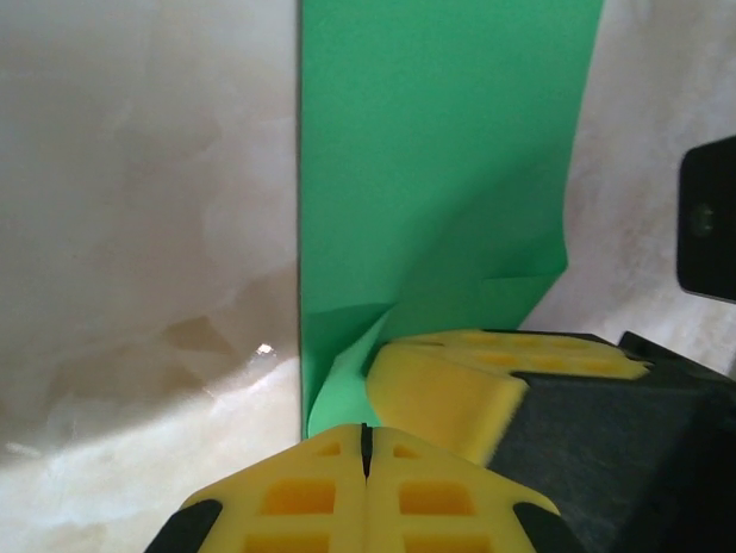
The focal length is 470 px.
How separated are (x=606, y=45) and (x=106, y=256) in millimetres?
146

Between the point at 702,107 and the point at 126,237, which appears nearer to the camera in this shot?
the point at 126,237

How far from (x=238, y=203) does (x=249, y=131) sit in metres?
0.013

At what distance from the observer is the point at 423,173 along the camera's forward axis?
0.114 meters

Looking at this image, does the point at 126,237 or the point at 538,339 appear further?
the point at 538,339

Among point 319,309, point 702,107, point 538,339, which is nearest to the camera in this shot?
point 319,309

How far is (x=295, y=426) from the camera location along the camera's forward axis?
118 mm

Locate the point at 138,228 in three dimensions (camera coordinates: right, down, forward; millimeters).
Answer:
(-40, -8, 81)

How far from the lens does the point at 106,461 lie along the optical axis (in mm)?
92

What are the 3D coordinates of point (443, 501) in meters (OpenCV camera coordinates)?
(0.012, 0.035, 0.073)

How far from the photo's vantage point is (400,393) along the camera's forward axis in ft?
0.374

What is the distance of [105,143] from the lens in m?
0.074

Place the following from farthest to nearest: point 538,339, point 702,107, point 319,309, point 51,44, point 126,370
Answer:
point 702,107, point 538,339, point 319,309, point 126,370, point 51,44

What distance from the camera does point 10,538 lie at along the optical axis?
0.086m

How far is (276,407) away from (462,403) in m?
0.044

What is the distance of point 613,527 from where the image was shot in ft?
0.318

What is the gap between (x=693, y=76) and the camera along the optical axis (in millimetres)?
176

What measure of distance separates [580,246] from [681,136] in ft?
0.225

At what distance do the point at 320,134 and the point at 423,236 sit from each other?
0.040 meters

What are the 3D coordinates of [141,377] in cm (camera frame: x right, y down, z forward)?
(-4.4, 2.0, 9.0)

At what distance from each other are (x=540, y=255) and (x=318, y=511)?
11.3 cm

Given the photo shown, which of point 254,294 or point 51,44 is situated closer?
point 51,44

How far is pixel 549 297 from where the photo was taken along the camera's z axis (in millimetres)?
169
